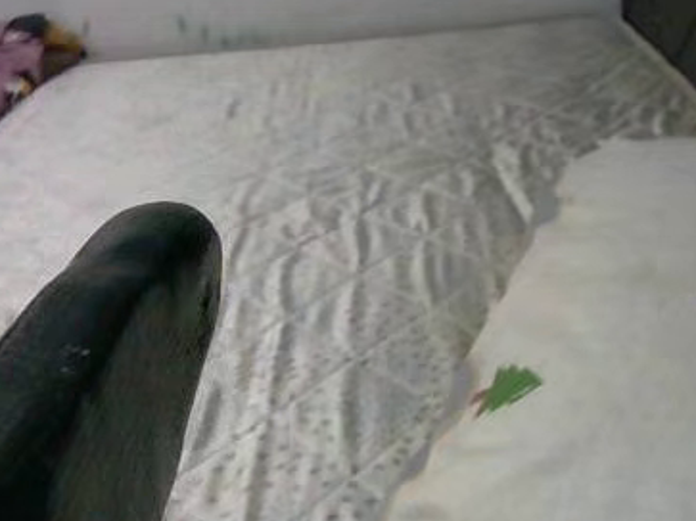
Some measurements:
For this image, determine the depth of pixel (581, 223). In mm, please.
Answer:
About 593 millimetres.
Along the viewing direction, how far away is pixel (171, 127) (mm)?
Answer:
Its depth is about 1225 millimetres.
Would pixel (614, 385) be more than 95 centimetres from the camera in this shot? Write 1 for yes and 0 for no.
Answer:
0
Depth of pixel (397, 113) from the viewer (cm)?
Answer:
About 116.8 centimetres from the camera.
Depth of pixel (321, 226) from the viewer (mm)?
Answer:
Maybe 927 millimetres.
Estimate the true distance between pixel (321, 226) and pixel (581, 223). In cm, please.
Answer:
roughly 39.6 centimetres
